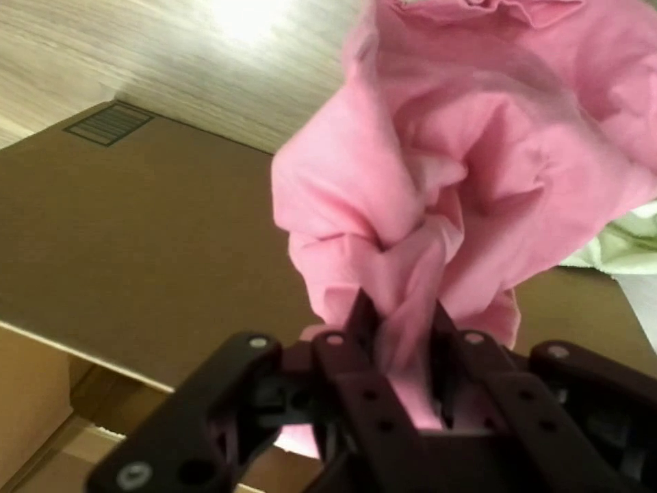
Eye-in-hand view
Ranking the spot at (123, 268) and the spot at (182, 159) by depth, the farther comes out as the spot at (182, 159).
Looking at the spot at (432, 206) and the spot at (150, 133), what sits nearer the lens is the spot at (432, 206).
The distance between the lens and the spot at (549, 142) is 6.8 inches.
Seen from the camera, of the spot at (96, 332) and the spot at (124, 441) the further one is the spot at (96, 332).
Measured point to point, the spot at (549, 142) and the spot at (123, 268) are 8.4 inches apart.
